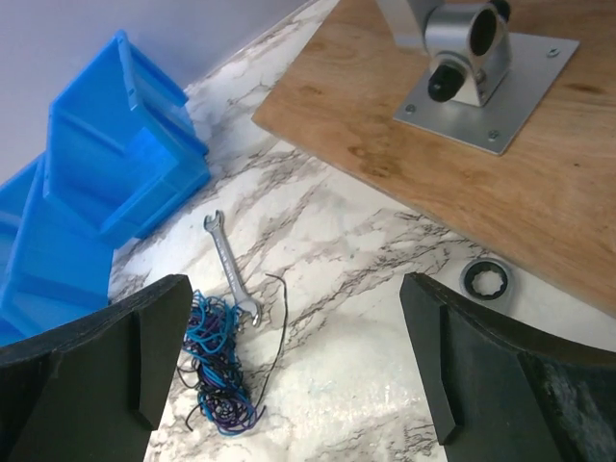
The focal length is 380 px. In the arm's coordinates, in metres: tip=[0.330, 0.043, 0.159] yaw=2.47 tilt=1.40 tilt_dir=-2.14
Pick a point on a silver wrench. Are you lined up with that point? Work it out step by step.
Silver wrench: at (246, 303)
Where the gripper would land, going straight down: (408, 346)
Gap right in the picture: about -0.143 m
Gap up in the picture: about 0.055 m
Picture right, in the arm's axes = (cos(yaw), sin(yaw)) = (cos(2.47), sin(2.47)) = (-0.783, 0.622)
Picture up, in the arm's axes = (-sin(yaw), cos(yaw)) = (-0.622, -0.783)
Move = gap right * picture right + gap up * picture up = -0.143 * (-0.783, 0.622) + 0.055 * (-0.622, -0.783) = (0.078, -0.132) m
New position = tip + move = (0.330, 0.043) + (0.078, -0.132) = (0.408, -0.089) m
Length of the move = sqrt(0.078^2 + (-0.132)^2) = 0.153 m
Lined up (within 0.02 m)? 0.153 >= 0.02, so no
